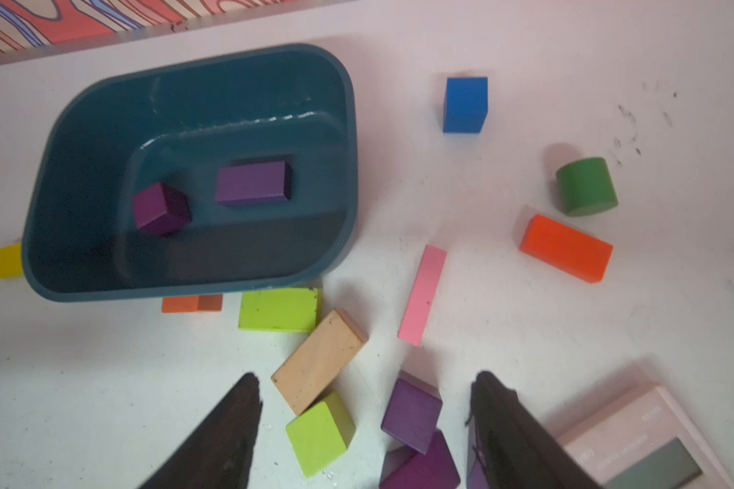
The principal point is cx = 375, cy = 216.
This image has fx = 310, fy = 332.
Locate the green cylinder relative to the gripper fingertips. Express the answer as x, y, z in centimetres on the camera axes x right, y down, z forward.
(14.8, -6.9, 10.9)
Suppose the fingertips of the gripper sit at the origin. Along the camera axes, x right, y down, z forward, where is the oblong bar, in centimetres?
(-9.4, -7.7, 16.1)
